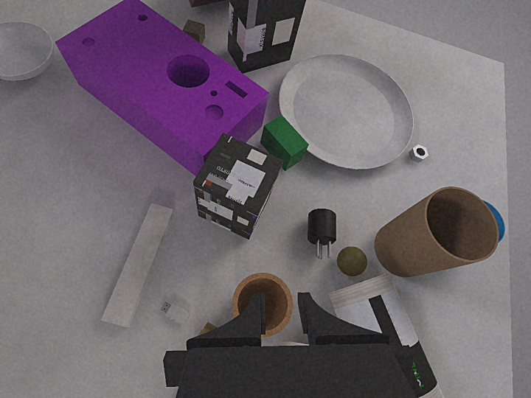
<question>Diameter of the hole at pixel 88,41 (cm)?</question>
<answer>1.3</answer>
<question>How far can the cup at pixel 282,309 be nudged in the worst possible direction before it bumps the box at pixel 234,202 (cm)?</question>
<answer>4.4</answer>
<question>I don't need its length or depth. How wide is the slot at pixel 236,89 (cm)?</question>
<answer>0.8</answer>
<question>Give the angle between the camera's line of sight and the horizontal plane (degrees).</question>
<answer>66</answer>
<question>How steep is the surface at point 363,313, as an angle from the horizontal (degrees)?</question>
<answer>36</answer>
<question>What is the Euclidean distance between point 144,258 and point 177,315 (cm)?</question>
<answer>6.4</answer>
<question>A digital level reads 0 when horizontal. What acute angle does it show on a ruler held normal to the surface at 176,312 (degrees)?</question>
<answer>90</answer>
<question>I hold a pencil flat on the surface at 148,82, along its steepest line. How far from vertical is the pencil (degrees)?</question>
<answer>90</answer>
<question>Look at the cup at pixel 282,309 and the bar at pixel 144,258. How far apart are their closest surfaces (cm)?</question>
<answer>8.9</answer>
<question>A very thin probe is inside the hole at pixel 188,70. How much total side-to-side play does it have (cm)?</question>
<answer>4.6</answer>
